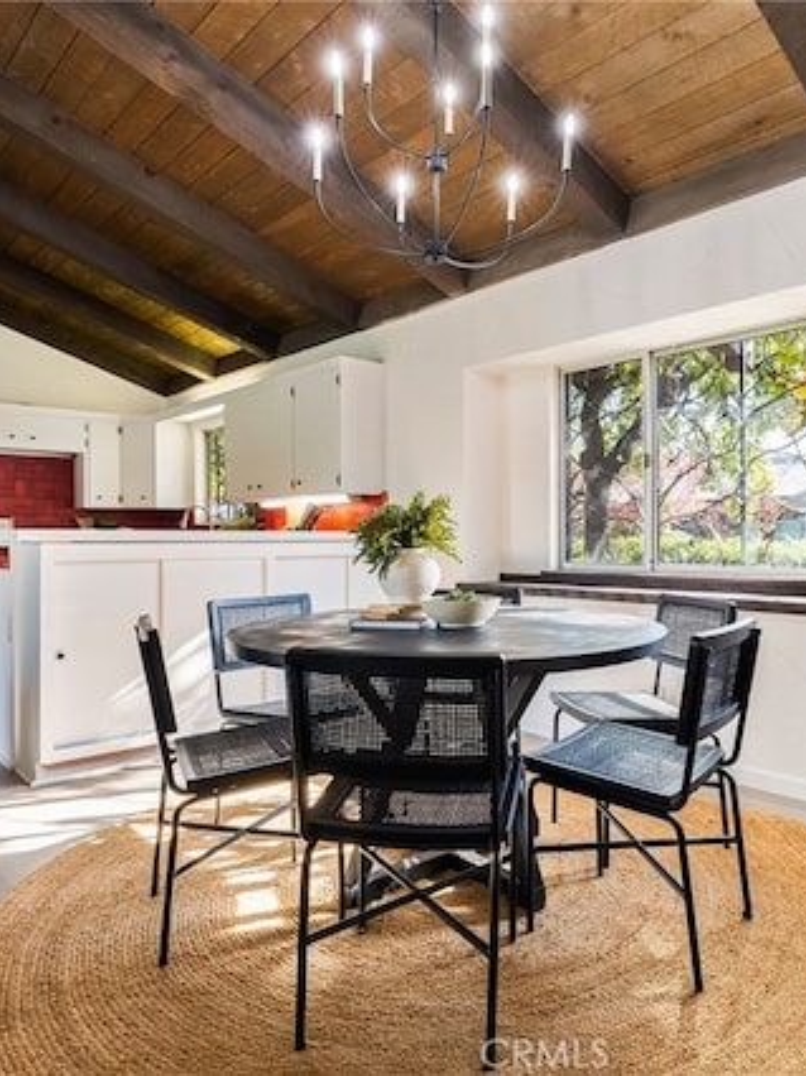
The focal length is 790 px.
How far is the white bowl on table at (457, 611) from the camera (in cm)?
227.3
